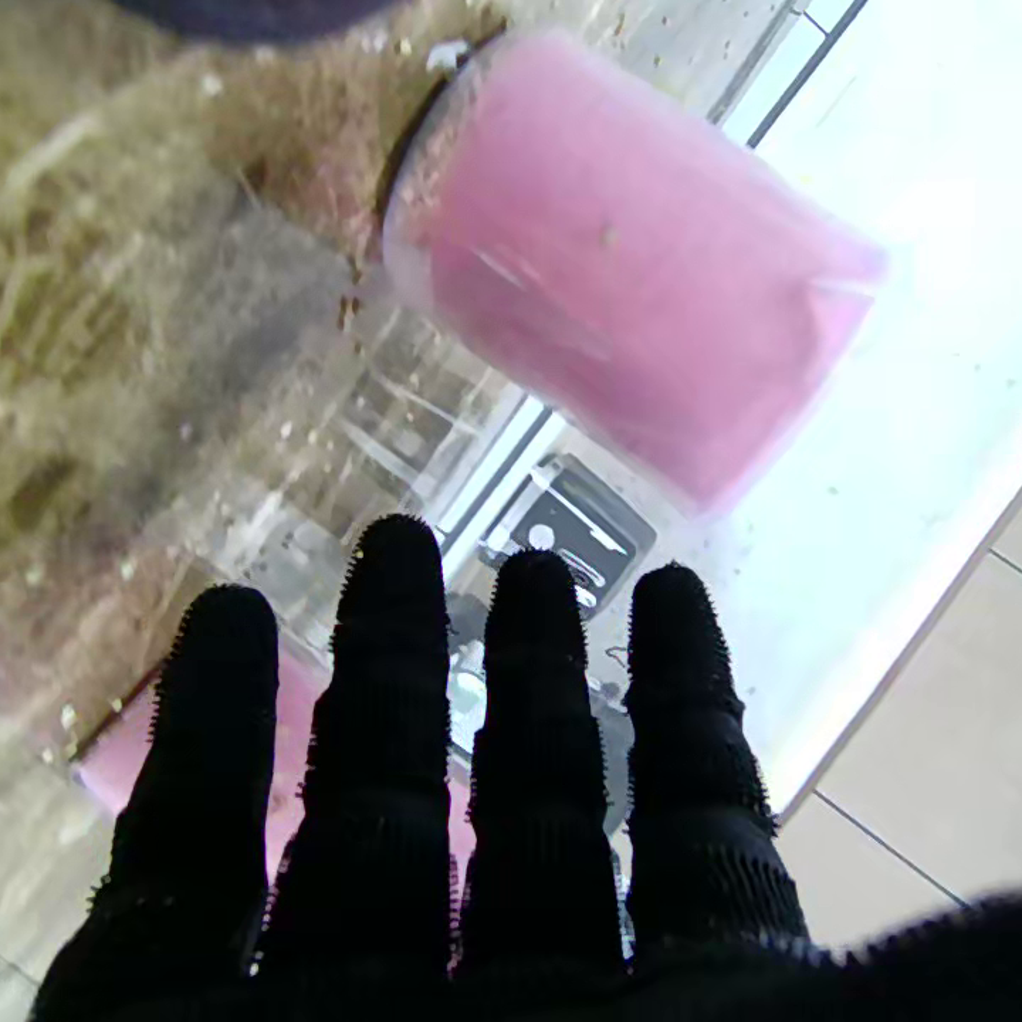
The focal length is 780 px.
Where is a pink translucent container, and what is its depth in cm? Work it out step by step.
Location: (621, 257)
Endpoints: (427, 120), (813, 395)
Size in pixels = √((813 - 427)² + (395 - 120)²) = 474 px
Physical size ≈ 8.1 cm
Depth = focal length · physical size / size in pixels = 780 · 8.1 / 474 = 13.3 cm
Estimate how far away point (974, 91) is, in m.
0.587
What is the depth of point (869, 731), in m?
0.605
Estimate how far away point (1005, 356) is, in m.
0.606
